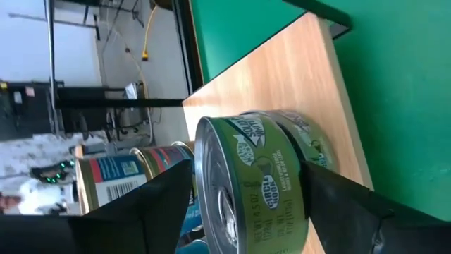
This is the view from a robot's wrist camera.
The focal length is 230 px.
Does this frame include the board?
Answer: yes
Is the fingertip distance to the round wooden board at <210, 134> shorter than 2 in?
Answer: I'd need a view that shows the round wooden board, and this one doesn't.
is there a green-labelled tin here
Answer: yes
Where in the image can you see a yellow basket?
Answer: I can't see the yellow basket here.
